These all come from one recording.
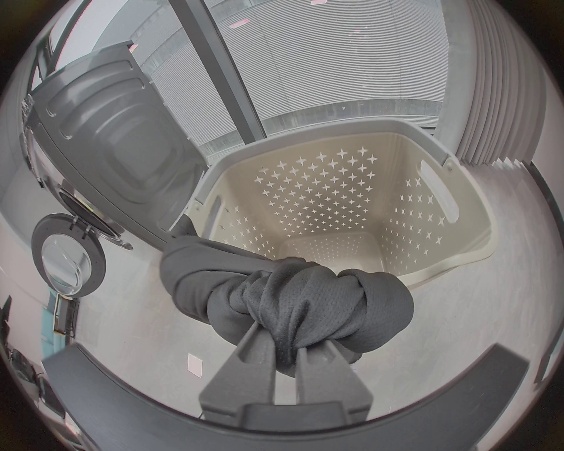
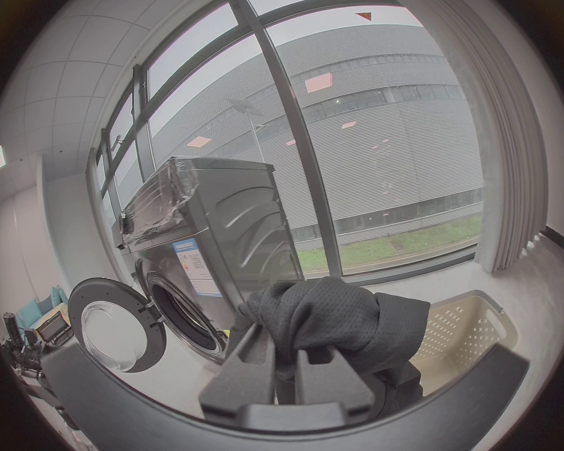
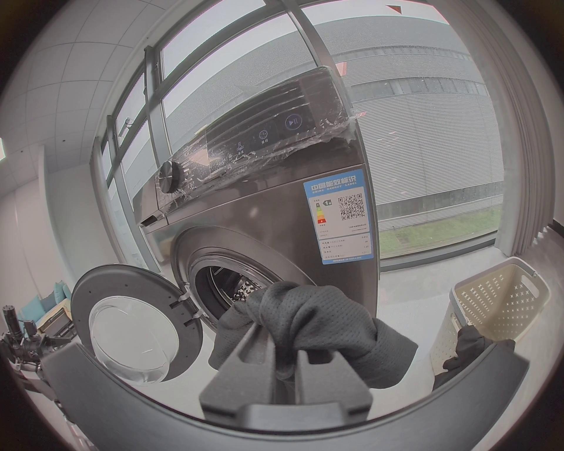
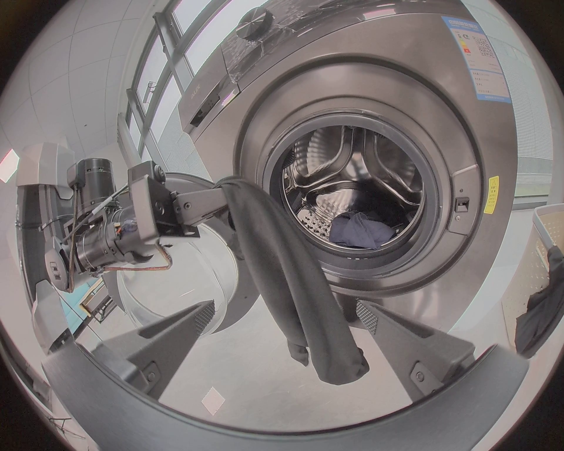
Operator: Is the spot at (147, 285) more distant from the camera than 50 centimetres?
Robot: no
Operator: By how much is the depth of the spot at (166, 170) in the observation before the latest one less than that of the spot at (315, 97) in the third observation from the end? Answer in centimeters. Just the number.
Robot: 44
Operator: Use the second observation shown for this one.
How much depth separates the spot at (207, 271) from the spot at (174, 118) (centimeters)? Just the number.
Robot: 79
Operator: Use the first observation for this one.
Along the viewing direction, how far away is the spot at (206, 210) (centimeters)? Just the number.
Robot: 25
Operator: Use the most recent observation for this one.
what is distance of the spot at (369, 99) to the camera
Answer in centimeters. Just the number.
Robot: 14
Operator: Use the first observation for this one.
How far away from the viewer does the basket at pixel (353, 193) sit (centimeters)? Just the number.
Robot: 33
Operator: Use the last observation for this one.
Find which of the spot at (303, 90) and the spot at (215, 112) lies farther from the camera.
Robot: spot at (215, 112)
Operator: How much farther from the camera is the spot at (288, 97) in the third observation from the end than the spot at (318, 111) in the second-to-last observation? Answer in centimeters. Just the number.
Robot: 51
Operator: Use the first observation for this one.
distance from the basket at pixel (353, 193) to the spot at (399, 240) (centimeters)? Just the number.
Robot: 15
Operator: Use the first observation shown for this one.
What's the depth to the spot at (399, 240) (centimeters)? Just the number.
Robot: 29
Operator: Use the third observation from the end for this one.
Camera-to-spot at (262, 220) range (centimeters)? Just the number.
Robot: 40
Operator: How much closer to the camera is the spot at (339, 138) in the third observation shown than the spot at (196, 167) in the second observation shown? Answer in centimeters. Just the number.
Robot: 8
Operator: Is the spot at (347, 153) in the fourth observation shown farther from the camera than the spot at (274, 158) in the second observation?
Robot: no
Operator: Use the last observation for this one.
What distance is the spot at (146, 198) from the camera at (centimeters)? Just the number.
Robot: 8
